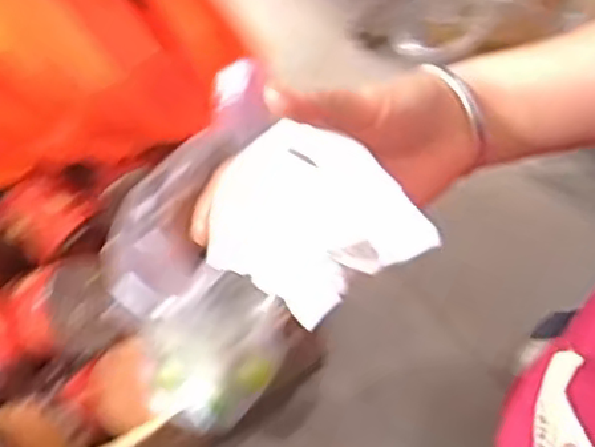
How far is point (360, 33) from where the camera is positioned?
143.4cm

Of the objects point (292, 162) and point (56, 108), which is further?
point (56, 108)

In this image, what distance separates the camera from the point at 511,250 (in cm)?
134.0

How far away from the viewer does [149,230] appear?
0.666 meters

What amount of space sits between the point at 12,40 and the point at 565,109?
0.429m

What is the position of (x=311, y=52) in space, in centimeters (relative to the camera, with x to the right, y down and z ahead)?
(2.6, -31.9, 156.3)

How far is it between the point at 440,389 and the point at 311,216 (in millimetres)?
996

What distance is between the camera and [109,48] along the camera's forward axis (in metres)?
0.641

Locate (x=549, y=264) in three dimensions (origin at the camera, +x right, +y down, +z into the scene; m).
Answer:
(0.405, 0.065, 1.334)

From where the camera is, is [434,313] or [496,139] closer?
[496,139]

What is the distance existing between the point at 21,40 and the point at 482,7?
2.773 feet

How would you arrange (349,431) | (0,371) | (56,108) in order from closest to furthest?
(56,108) < (0,371) < (349,431)

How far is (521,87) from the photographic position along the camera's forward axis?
39.7 centimetres

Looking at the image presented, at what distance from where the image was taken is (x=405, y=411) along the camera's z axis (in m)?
1.319

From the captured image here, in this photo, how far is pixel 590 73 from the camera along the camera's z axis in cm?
39.2

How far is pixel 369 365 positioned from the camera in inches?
52.12

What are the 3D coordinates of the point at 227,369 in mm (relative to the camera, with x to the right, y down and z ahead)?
(-57, 119, 684)

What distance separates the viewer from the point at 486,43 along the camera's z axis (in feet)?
4.393

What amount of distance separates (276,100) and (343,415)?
3.373 ft

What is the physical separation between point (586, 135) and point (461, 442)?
997 millimetres

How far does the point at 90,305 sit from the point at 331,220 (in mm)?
435

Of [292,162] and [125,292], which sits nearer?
[292,162]

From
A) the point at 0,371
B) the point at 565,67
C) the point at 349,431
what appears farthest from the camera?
the point at 349,431
